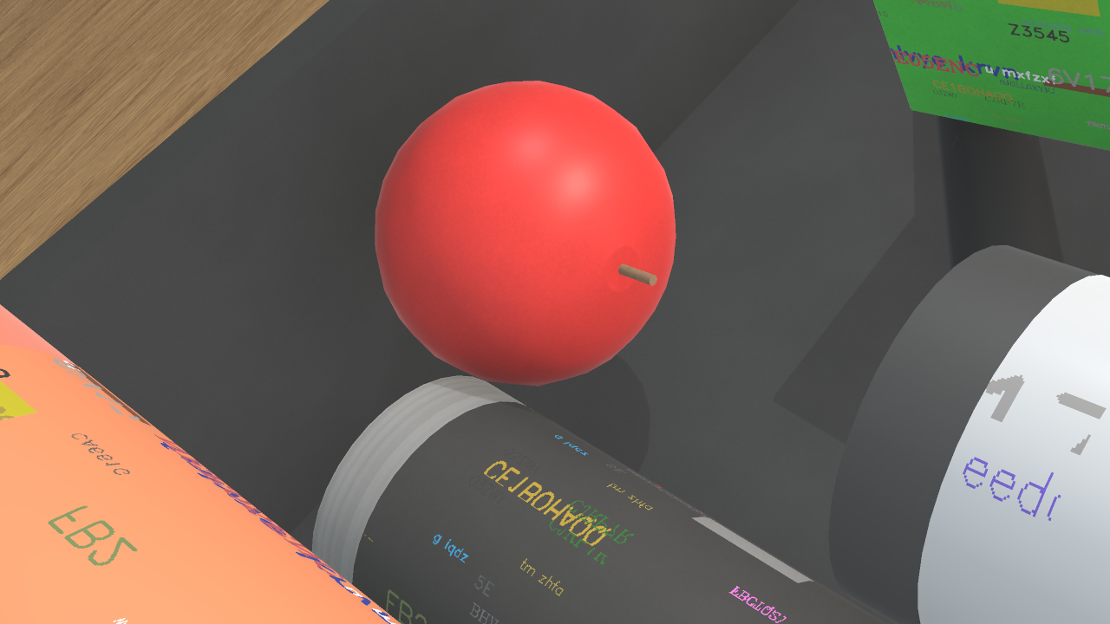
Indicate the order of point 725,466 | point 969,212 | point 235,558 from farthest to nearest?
point 725,466 → point 969,212 → point 235,558

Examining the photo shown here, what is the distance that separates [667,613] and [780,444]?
0.104 metres

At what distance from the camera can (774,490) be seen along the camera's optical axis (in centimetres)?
31.7

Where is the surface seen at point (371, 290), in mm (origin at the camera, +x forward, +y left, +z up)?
(335, 50, 6)

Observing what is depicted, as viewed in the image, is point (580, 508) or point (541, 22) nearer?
point (580, 508)

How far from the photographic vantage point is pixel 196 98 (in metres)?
1.662

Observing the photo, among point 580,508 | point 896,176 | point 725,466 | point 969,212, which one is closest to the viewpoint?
point 580,508

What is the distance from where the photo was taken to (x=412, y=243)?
0.918 feet

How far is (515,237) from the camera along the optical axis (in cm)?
27.1

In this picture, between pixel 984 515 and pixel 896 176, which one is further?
pixel 896 176

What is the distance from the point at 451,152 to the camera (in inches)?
10.95

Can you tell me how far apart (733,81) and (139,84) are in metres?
1.474

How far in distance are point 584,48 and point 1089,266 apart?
15.6 cm

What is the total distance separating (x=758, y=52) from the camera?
0.426m

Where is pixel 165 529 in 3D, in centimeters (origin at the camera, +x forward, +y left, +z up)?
(14.7, 4.7, -2.6)

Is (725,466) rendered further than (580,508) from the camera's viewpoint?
Yes

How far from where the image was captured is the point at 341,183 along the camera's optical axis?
1.021ft

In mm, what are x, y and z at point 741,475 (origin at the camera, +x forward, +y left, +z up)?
(323, -49, -43)

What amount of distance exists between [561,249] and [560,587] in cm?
7.5

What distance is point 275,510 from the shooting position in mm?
341

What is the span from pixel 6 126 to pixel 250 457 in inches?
63.49

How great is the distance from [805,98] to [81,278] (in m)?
0.242

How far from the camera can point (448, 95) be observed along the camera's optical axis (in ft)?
1.073
